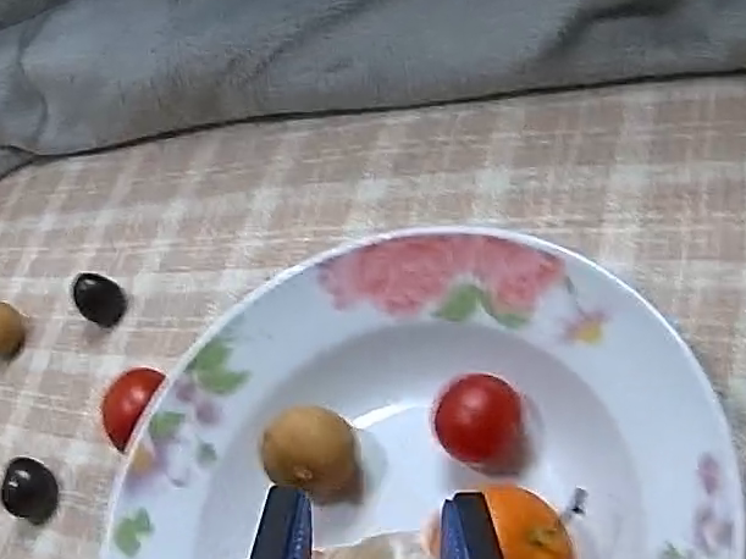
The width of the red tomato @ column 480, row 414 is 2 cm.
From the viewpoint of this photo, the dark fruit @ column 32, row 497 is 27 cm away.
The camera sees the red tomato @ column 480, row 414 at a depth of 19 cm.
